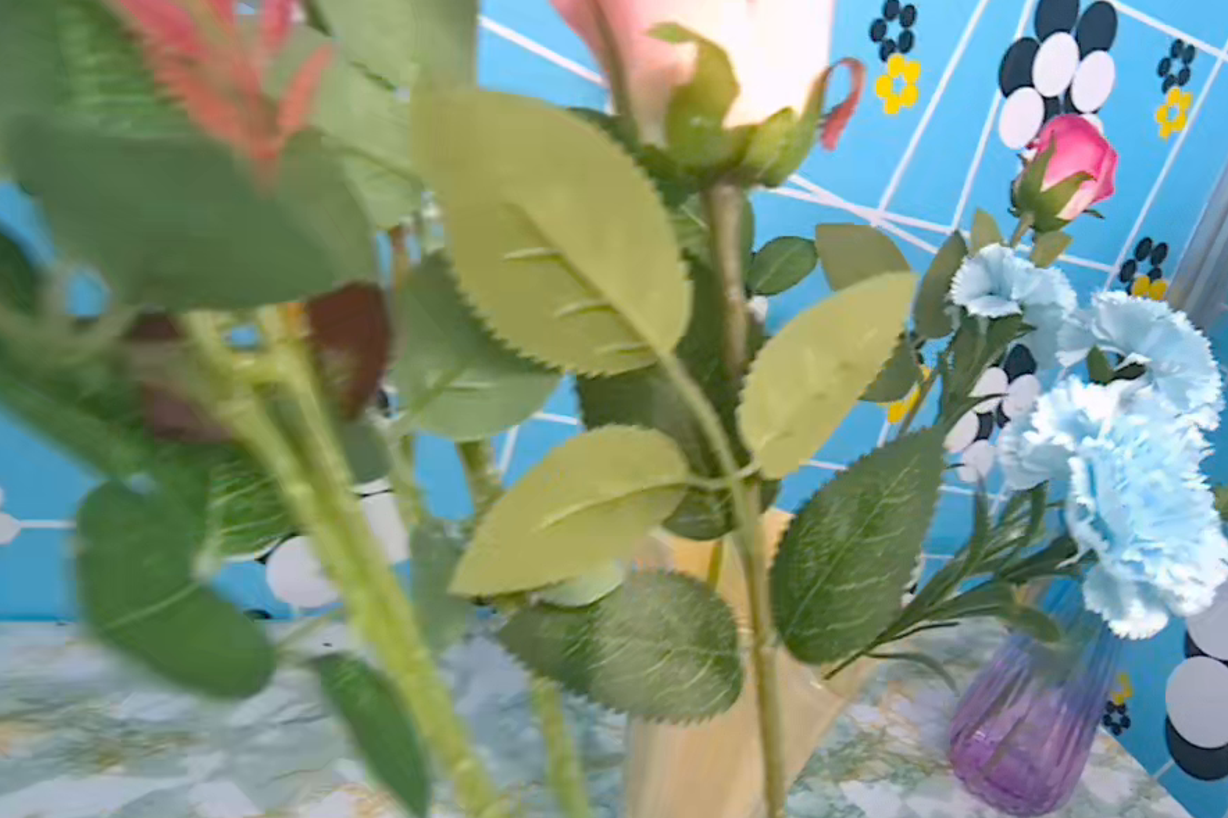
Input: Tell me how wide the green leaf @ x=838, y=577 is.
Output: 0.028 meters
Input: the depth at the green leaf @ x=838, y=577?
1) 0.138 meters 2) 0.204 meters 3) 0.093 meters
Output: 2
